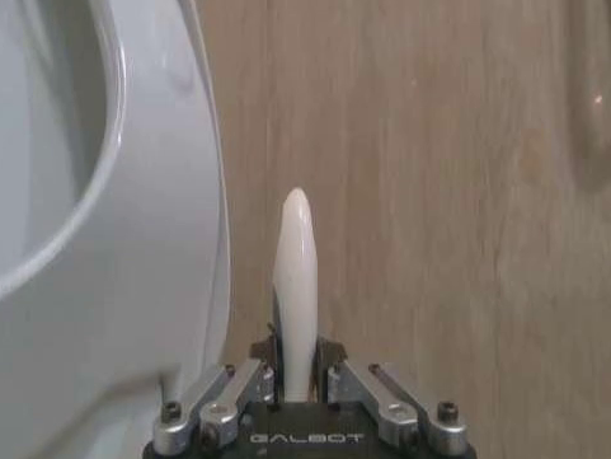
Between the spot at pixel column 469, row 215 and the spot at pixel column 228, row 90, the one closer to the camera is the spot at pixel column 469, row 215.
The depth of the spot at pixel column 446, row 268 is 45 cm.
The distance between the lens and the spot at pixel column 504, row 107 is 44 cm.
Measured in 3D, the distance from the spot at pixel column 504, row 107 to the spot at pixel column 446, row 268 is 14 cm.
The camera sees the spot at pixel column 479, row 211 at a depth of 45 cm.
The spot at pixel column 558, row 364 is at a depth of 41 cm.
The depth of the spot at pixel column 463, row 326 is 45 cm.
